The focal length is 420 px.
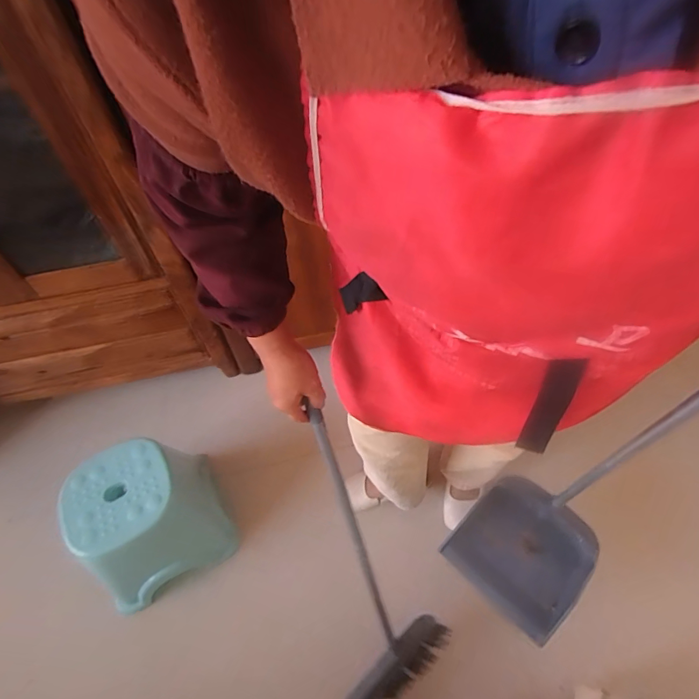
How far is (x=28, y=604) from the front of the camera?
1094 mm

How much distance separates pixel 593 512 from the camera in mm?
1155

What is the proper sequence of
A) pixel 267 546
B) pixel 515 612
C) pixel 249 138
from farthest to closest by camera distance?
pixel 267 546 > pixel 515 612 > pixel 249 138

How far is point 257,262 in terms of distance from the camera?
0.440 m

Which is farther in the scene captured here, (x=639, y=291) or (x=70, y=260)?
(x=70, y=260)

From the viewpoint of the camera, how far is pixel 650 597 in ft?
3.341

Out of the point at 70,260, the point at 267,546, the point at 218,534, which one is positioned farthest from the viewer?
the point at 267,546

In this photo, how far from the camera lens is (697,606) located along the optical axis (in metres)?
1.002

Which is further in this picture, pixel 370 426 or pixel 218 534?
pixel 218 534

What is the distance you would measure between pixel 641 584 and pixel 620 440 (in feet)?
1.214

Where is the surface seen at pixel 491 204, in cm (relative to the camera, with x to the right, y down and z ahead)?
(5.0, -5.1, 14.7)

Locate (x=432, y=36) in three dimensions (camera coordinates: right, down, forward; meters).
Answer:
(0.024, -0.091, 0.122)

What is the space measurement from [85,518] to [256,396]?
0.686m

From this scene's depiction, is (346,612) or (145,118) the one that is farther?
(346,612)

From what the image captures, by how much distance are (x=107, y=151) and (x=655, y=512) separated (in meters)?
1.553

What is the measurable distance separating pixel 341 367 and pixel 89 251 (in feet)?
2.241

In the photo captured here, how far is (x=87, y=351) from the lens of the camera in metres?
1.131

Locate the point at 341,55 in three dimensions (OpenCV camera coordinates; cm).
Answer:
(-0.3, -10.2, 14.6)

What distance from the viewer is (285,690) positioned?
101.9 cm

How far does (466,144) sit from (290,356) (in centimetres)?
39.3

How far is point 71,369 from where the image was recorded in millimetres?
1173

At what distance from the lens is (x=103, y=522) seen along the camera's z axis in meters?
0.820

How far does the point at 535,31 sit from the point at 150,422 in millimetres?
1400
